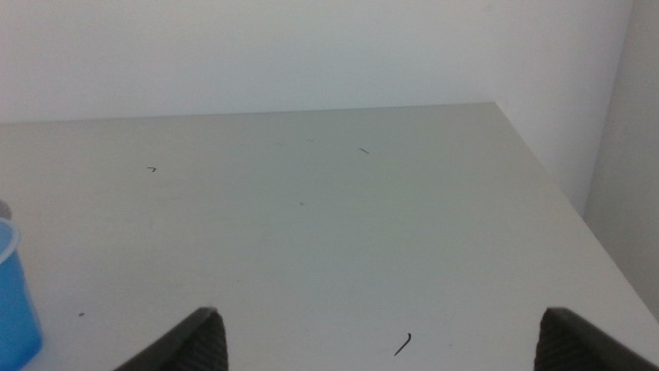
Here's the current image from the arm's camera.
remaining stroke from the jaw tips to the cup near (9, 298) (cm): 15.0
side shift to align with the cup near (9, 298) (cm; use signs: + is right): -20.0
